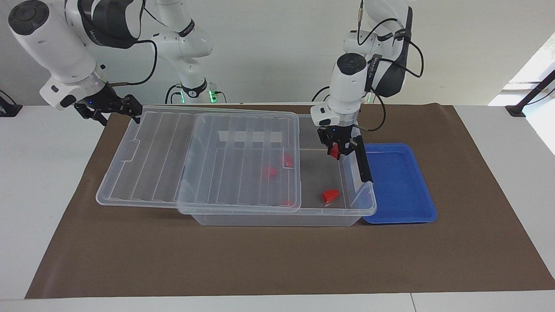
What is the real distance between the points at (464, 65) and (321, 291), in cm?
189.4
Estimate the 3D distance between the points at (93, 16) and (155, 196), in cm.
45.8
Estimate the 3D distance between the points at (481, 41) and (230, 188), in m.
1.94
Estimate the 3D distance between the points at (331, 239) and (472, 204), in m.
0.55
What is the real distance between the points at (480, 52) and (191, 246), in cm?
211.5
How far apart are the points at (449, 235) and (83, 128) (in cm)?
148.7
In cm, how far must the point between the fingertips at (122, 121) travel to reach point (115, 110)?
8.4
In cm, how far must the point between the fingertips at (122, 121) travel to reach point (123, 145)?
12.1
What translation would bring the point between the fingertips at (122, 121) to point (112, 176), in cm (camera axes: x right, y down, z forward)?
-4.3, 15.9, 2.7
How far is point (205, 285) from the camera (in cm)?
79.5
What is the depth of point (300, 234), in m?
0.89
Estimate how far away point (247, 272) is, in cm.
82.0
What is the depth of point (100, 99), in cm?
62.5
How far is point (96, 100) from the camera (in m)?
0.62
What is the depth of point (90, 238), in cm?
86.8
